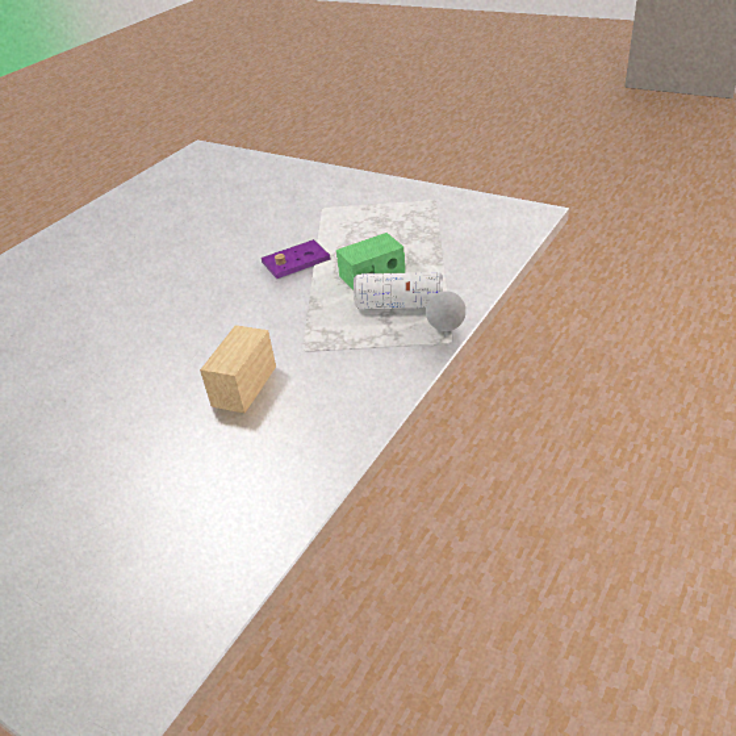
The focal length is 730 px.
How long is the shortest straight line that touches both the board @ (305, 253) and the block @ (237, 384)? 0.21 meters.
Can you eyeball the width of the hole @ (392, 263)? 0.02 meters.
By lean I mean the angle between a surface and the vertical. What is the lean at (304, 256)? 85°.
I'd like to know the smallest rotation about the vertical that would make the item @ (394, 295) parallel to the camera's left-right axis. 5°.
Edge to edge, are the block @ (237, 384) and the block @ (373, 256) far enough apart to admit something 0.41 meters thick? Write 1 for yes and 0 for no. 0
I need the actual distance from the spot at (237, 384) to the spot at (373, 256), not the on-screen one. 0.34 meters.
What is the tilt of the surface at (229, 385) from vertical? 0°.
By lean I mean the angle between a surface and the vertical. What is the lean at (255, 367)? 0°.
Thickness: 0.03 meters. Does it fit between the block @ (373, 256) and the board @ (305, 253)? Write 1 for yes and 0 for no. 1
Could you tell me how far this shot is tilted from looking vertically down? 50°.
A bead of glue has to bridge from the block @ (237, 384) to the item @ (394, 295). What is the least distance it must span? 0.16 meters.
